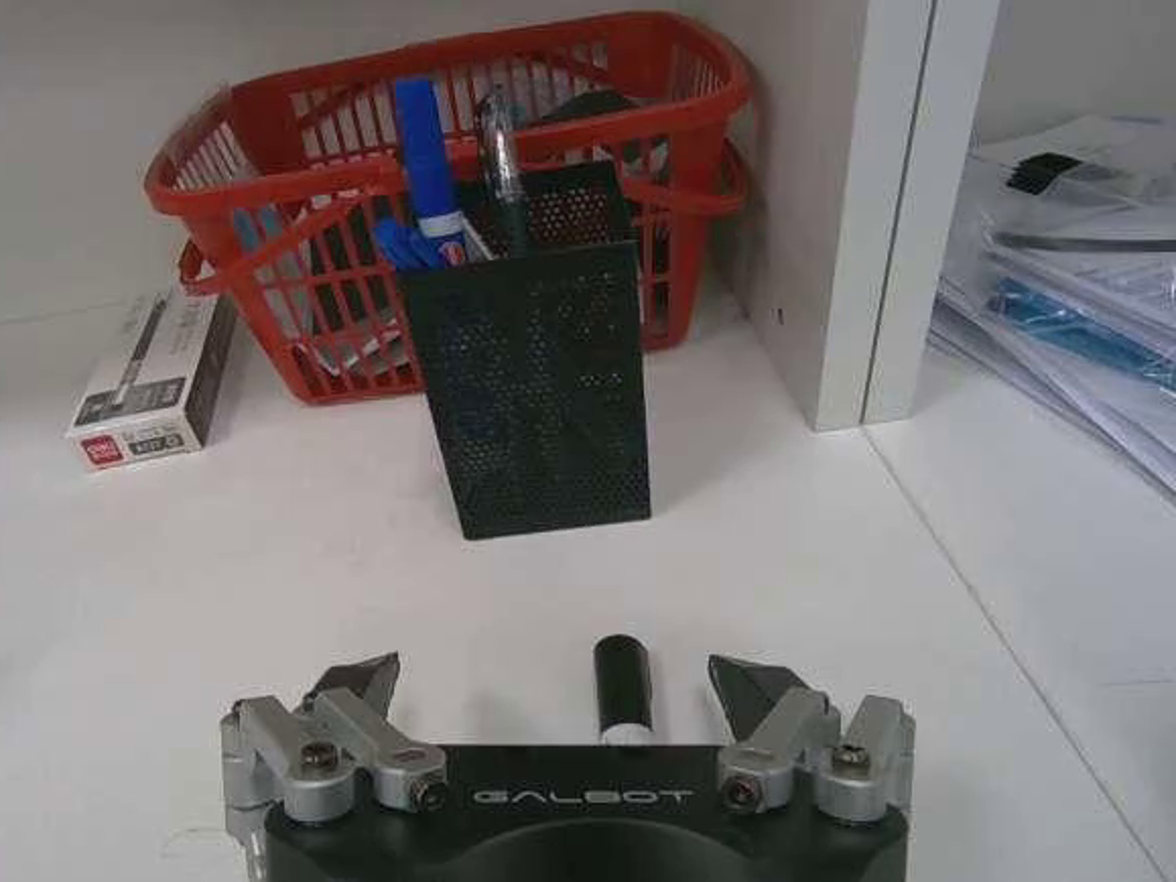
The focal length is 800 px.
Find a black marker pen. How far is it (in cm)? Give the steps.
Location: (622, 689)
Opposite edges: (596, 692), (650, 688)
Apparent size = sqrt((650 - 596)**2 + (692 - 688)**2) = 54 px
True size ~ 1.6 cm
Distance = focal length * true size / apparent size = 800 * 1.6 / 54 = 23.7 cm
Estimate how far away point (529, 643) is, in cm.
26.3
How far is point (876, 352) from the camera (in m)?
0.30
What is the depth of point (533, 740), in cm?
23.6
